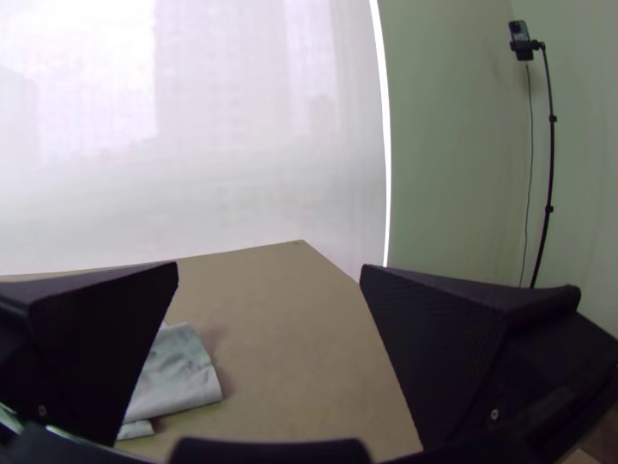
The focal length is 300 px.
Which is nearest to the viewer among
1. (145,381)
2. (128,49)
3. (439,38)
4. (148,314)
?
(148,314)

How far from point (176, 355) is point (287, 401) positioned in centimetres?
12.8

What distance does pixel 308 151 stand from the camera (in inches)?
24.61

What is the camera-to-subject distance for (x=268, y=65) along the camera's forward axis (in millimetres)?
535

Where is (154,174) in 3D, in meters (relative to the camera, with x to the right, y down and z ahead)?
(-0.293, -0.105, 0.501)

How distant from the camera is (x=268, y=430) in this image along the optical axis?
19.7cm

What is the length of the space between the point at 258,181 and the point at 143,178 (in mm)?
234

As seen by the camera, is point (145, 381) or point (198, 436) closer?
point (198, 436)

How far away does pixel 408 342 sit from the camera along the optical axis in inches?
3.18

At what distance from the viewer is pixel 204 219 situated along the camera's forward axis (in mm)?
565

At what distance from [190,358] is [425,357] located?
26.9cm

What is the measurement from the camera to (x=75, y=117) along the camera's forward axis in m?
0.399

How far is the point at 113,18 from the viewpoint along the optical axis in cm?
36.7

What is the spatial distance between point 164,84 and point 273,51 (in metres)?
0.237

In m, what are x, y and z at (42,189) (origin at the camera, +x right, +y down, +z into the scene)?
(-0.523, -0.067, 0.401)

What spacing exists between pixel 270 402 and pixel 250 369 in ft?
0.161

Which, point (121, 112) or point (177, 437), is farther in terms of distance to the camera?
point (121, 112)

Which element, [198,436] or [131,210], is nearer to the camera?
[198,436]

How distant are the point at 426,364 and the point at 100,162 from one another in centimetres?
59.1

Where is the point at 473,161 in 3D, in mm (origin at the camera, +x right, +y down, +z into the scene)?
(485, -187, 745)

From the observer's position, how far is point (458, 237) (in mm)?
824

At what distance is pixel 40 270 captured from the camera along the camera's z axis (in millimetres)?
429

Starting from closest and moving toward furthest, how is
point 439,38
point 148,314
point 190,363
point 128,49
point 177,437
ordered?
point 148,314 → point 177,437 → point 190,363 → point 128,49 → point 439,38
